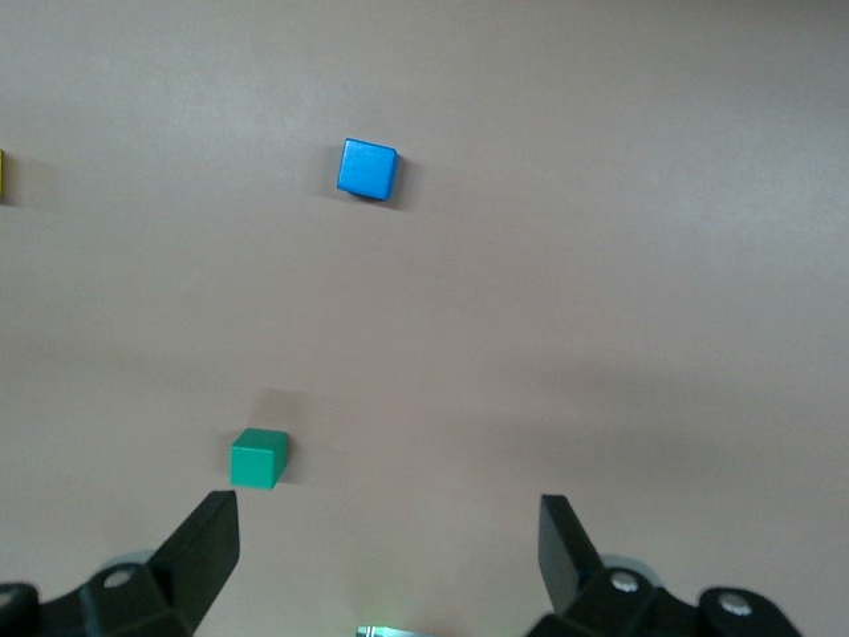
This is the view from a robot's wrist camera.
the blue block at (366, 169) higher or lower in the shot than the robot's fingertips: higher
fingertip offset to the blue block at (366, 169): left 5 cm, then up 17 cm, then forward 36 cm
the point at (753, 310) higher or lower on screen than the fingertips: higher
